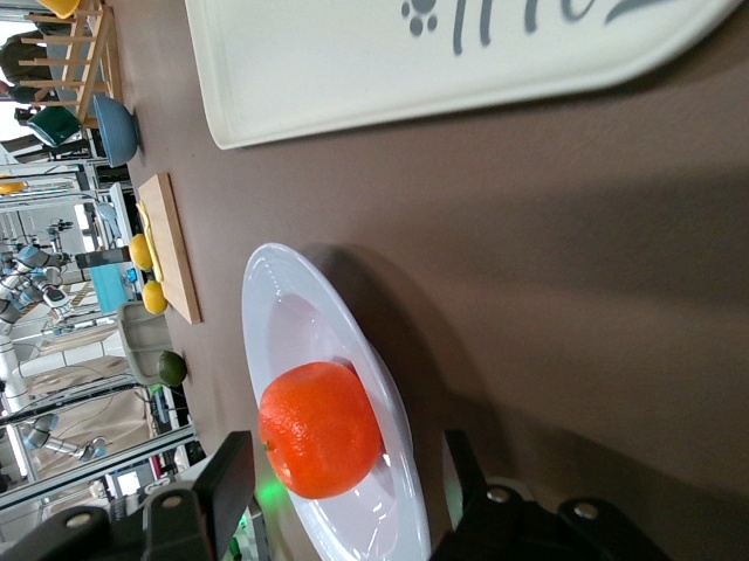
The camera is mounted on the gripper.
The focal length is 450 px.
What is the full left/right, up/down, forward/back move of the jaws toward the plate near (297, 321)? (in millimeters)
39 millimeters to the left, 19 millimeters up, 132 millimeters forward.
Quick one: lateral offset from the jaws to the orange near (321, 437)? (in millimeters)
15 millimeters to the left.
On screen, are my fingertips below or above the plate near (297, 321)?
Below.
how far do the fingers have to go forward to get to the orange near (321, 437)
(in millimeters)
47 millimeters.
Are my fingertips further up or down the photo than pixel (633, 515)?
Up.
